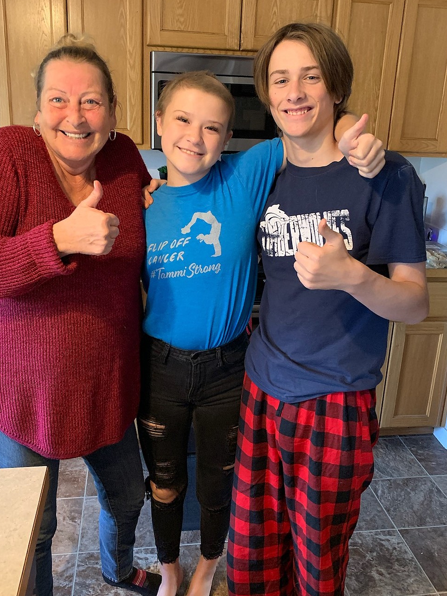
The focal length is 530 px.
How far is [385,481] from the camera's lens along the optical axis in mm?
2324

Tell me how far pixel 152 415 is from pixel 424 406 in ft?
5.64

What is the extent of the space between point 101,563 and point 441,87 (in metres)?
2.47

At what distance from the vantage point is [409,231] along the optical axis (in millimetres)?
1065

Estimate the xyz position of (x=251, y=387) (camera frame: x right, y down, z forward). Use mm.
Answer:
(66, 217, 1295)

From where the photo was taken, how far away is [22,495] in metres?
0.78

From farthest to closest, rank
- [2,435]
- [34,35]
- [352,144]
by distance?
[34,35]
[2,435]
[352,144]

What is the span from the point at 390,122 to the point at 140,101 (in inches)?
47.2

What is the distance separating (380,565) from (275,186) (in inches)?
55.4

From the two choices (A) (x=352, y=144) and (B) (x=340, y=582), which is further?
(B) (x=340, y=582)

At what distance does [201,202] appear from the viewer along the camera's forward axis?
1237 millimetres

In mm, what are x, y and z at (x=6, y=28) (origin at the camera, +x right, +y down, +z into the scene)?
(-928, -1151, 2212)

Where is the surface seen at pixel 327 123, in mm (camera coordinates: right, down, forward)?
(224, -378, 1140)

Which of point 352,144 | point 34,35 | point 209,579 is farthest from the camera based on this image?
point 34,35

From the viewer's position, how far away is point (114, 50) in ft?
7.57

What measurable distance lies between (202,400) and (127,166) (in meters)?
0.61

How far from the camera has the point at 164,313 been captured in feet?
4.23

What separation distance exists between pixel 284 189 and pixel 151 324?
459 millimetres

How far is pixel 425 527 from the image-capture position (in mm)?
2077

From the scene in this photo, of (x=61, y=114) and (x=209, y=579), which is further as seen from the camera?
(x=209, y=579)

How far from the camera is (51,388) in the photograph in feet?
3.71

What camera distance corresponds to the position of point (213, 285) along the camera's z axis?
1249 millimetres
